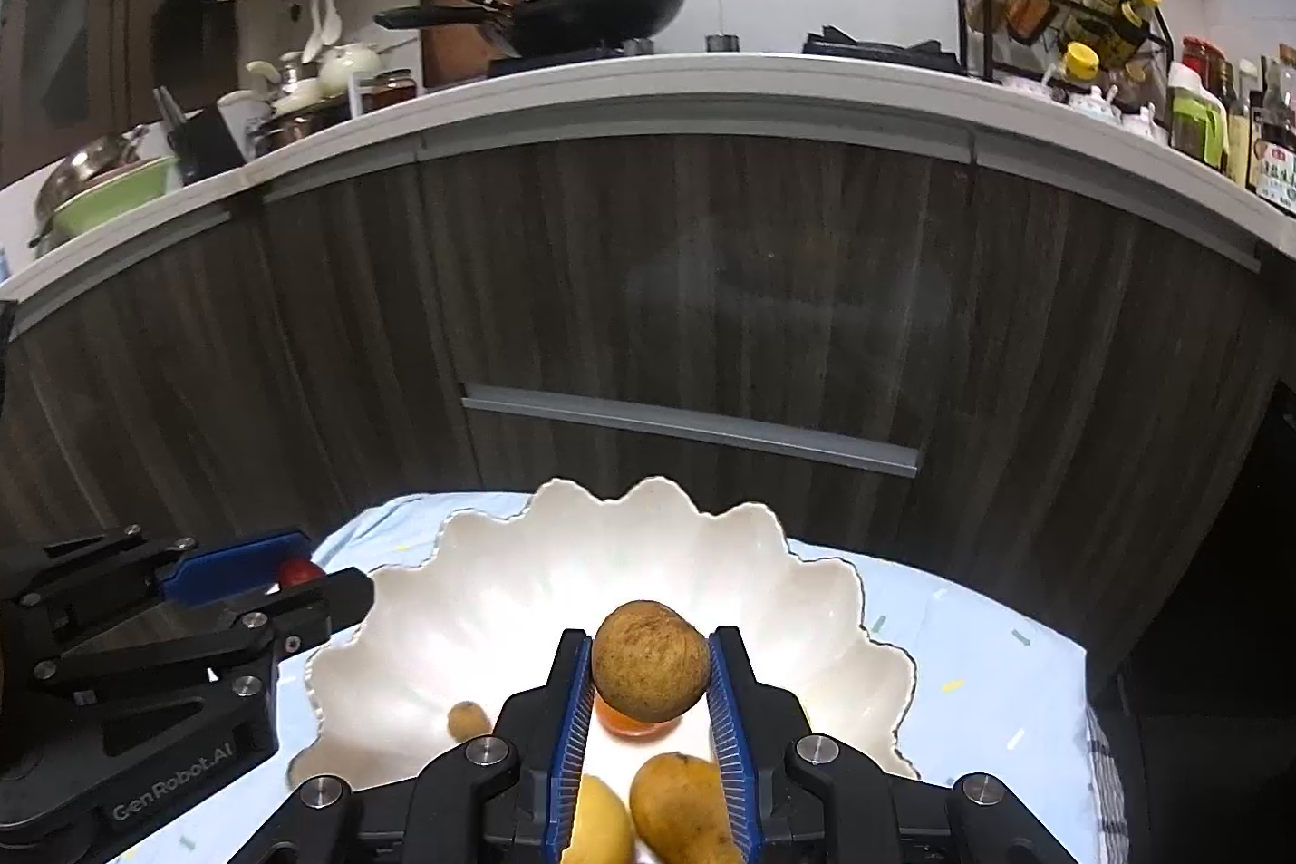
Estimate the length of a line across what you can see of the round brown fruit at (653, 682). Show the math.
Physical size ≈ 2.5 cm
Opposite edges: (599, 627), (684, 713)
Size in pixels = √((684 - 599)² + (713 - 627)²) = 121 px
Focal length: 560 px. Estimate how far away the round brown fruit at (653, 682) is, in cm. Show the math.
Distance from the camera = focal length · physical size / size in pixels = 560 · 2.5 / 121 = 11.6 cm
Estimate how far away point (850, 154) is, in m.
0.400
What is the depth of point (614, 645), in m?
0.109
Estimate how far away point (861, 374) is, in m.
0.528
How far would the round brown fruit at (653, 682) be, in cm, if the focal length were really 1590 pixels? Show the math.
Distance from the camera = focal length · physical size / size in pixels = 1590 · 2.5 / 121 = 32.9 cm
